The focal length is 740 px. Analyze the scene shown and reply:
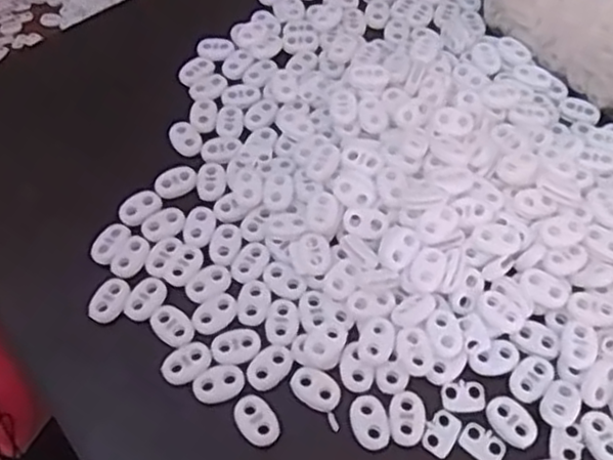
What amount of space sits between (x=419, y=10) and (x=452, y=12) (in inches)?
0.82

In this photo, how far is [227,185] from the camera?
383mm

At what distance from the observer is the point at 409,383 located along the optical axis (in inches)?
13.03

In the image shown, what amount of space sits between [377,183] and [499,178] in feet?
0.202

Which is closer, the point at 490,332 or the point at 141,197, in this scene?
the point at 490,332

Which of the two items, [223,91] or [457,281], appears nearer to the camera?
[457,281]

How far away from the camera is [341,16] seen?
44.8cm

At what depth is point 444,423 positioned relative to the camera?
12.77 inches

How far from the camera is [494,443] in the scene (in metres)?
0.321

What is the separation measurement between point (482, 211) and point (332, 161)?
78mm

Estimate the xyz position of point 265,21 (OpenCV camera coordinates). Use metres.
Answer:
(-0.025, -0.129, 0.449)

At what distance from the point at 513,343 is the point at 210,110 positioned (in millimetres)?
202

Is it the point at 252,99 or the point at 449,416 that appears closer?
the point at 449,416

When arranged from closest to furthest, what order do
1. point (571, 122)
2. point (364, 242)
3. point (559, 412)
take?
point (559, 412)
point (364, 242)
point (571, 122)

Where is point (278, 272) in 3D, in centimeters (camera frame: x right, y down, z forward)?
(-1.3, 2.0, 35.8)

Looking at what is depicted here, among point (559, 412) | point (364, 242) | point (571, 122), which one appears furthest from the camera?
point (571, 122)

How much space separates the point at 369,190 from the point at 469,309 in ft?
0.244

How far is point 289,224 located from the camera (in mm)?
367

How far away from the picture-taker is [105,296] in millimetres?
349

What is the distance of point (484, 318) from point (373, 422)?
70 millimetres

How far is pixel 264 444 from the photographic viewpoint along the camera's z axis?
1.043 feet

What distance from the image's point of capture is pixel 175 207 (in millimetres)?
377

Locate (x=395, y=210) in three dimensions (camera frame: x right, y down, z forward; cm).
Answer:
(4.4, -1.0, 36.4)
